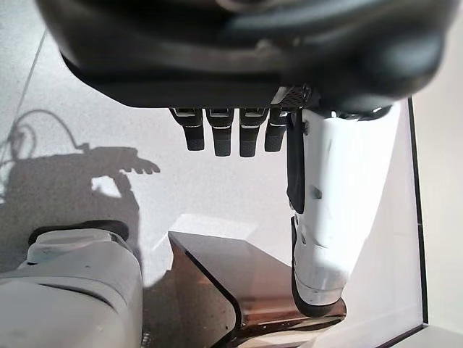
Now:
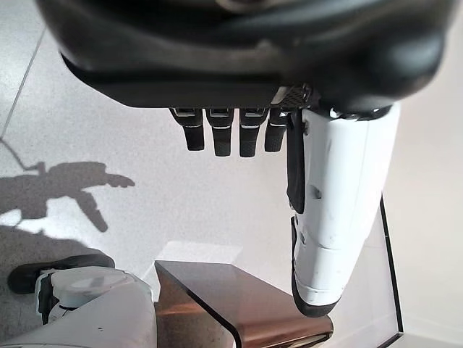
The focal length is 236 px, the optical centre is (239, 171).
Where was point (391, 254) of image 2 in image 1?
[423, 243]
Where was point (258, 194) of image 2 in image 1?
[277, 172]
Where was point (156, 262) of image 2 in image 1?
[170, 232]
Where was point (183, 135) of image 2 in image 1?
hidden
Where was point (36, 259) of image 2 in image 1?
[54, 222]
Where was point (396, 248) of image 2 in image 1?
[428, 237]
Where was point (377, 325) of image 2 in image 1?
[399, 314]
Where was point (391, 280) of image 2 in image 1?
[419, 271]
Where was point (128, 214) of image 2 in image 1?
[142, 184]
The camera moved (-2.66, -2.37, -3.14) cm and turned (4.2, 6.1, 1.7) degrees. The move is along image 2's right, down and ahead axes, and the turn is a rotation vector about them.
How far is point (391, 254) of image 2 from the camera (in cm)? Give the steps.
In image 1: (423, 243)
Lens distortion: small
With the camera's turn undone = (423, 243) rotated by (-4.2, -6.1, -1.7) degrees = (391, 251)
Disparity in y = 251 - 254 = -3 px, too small to triangulate
Depth by eye ~ 158.7 cm
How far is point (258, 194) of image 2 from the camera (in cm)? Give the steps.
In image 1: (277, 172)
Lens distortion: small
With the camera's turn undone = (277, 172) rotated by (-4.2, -6.1, -1.7) degrees = (252, 188)
Disparity in x = 252 - 258 = -6 px, too small to triangulate
Depth by eye ~ 95.7 cm
